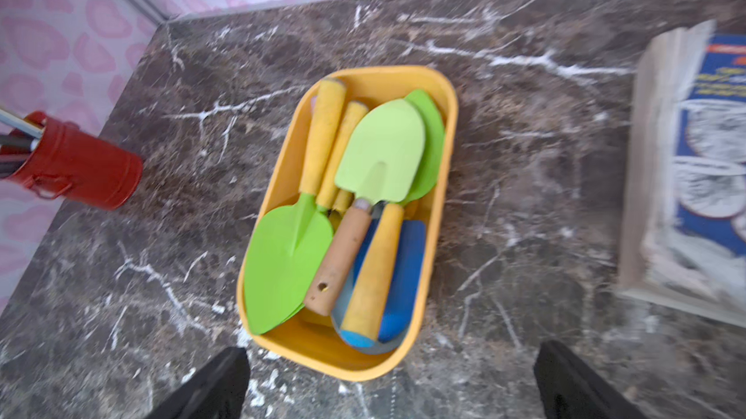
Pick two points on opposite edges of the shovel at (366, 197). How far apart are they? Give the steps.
Physical size ≈ 18.9 cm
Edges: (322, 314), (404, 100)
Size in the image = √((404 − 322)² + (314 − 100)²) = 229 px
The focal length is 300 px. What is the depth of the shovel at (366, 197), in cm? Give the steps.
Depth = focal length × physical size ÷ size in the image = 300 × 18.9 ÷ 229 = 24.8 cm
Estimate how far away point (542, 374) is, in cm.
9.4
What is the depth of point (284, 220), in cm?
27.6
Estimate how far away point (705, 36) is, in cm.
22.0
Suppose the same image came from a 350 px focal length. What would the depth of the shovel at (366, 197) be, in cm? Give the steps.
Depth = focal length × physical size ÷ size in the image = 350 × 18.9 ÷ 229 = 28.9 cm
